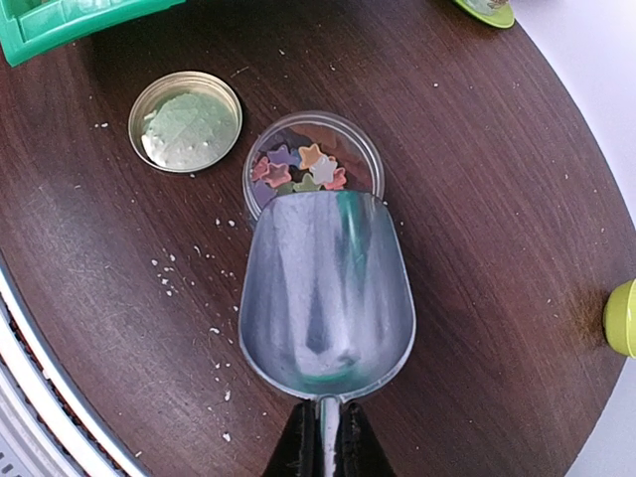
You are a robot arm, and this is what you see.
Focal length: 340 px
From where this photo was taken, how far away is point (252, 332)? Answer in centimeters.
Looks like 10 cm.
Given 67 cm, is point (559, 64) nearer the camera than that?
yep
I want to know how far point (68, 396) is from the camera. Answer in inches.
Estimated at 7 in.
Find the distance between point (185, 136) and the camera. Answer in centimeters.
23 cm or so.
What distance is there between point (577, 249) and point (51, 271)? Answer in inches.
I get 21 in.
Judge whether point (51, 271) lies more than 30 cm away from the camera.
nope
